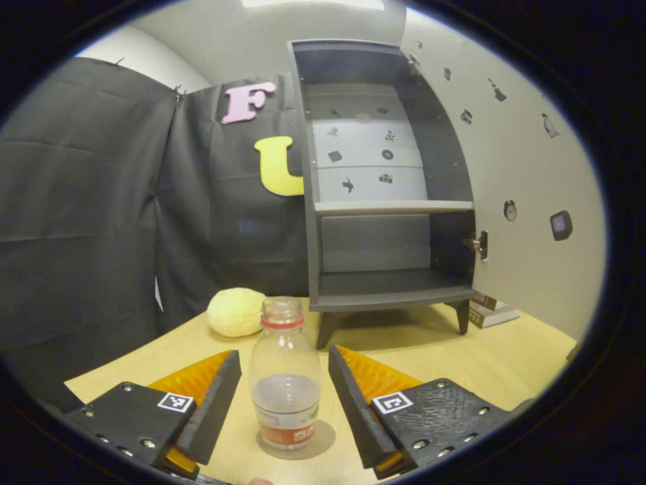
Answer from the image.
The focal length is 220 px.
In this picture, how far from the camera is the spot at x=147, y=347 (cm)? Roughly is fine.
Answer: I'd estimate 32 cm.
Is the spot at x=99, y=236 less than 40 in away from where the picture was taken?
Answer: yes
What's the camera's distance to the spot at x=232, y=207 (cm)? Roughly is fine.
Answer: Close to 77 cm.
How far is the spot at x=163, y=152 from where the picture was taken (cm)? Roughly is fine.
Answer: I'd estimate 76 cm.
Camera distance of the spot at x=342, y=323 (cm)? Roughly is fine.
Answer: Roughly 55 cm.
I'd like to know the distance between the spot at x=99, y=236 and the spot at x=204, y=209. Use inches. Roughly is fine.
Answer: Close to 18 in.
